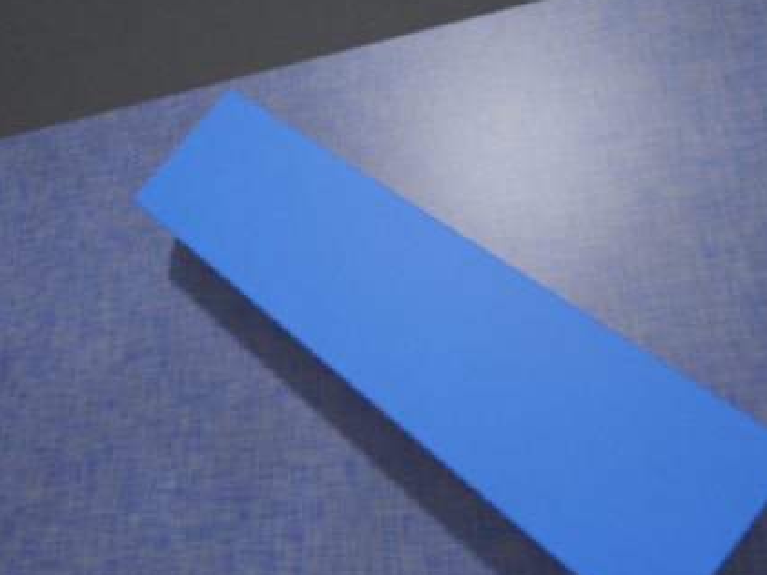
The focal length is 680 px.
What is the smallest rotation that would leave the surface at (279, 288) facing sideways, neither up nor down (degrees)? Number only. 90
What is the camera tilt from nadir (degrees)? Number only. 27
